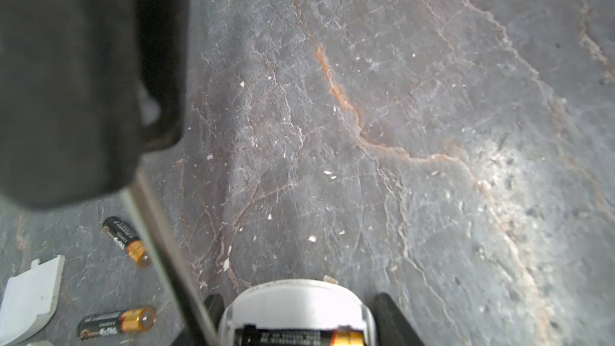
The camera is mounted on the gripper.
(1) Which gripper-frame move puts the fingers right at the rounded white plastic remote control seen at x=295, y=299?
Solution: left 0.0 cm / up 0.8 cm / back 0.1 cm
